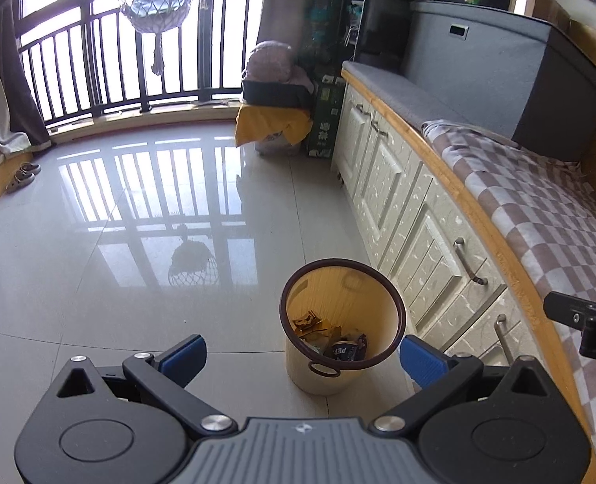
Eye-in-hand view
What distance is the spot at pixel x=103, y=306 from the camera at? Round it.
75cm
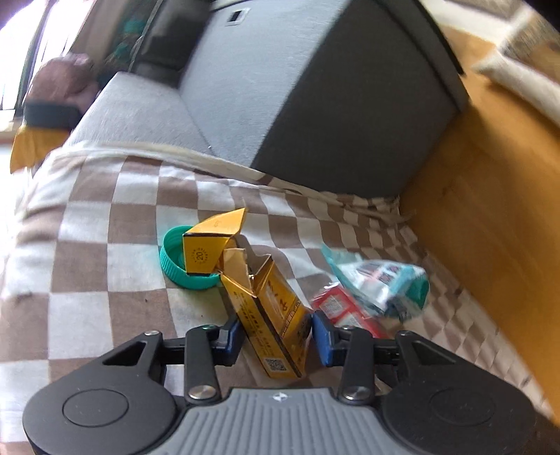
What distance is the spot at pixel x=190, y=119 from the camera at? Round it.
47cm
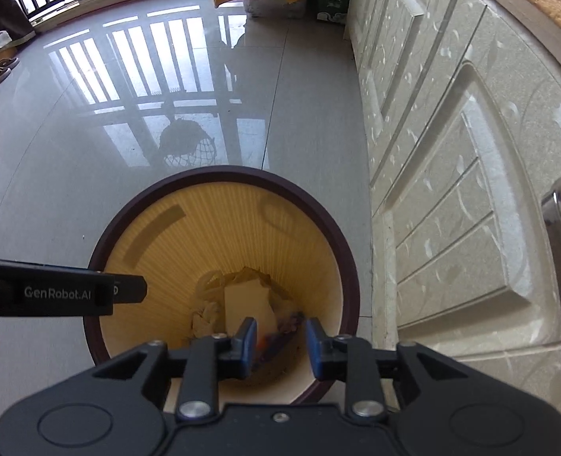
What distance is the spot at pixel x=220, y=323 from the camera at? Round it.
39cm
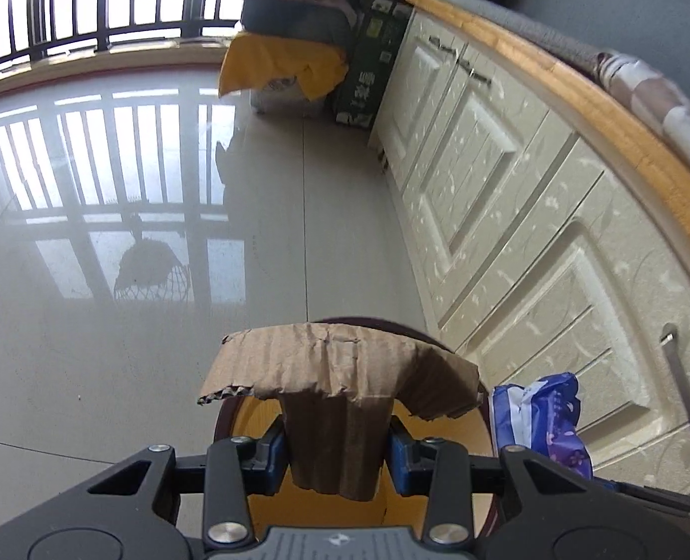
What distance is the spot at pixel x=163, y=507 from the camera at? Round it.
6cm
